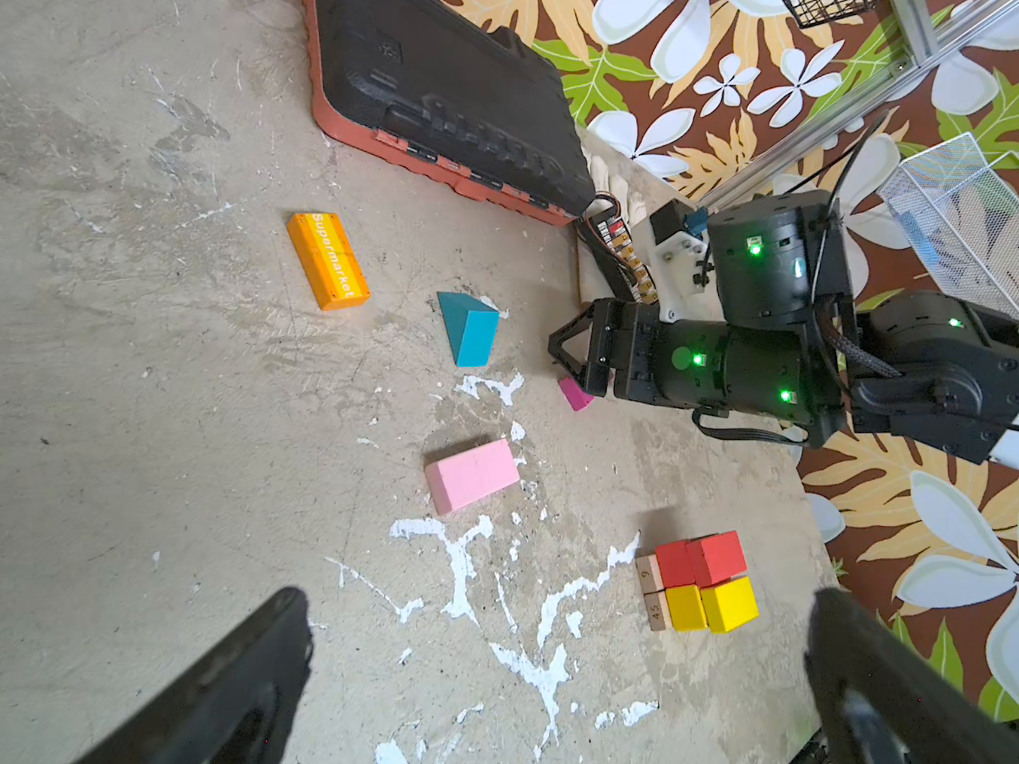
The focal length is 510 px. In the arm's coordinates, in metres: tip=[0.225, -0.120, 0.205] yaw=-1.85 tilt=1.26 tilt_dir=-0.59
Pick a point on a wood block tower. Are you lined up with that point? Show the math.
Wood block tower: at (699, 583)
Spot straight below the gripper: (222, 700)
Gap right in the picture ≈ 0.289 m
Gap up in the picture ≈ 0.077 m
Picture right, in the arm's axes = (cos(yaw), sin(yaw)) = (cos(-1.85), sin(-1.85)) = (-0.276, -0.961)
Picture up, in the arm's axes = (-sin(yaw), cos(yaw)) = (0.961, -0.276)
Move = gap right × picture right + gap up × picture up = 0.289 × (-0.276, -0.961) + 0.077 × (0.961, -0.276) = (-0.006, -0.299) m
Target = tip + move = (0.225, -0.120) + (-0.006, -0.299) = (0.219, -0.419) m
Length of the move = √((-0.006)² + (-0.299)²) = 0.299 m
Lined up (within 0.02 m)? 0.299 ≥ 0.02, so no
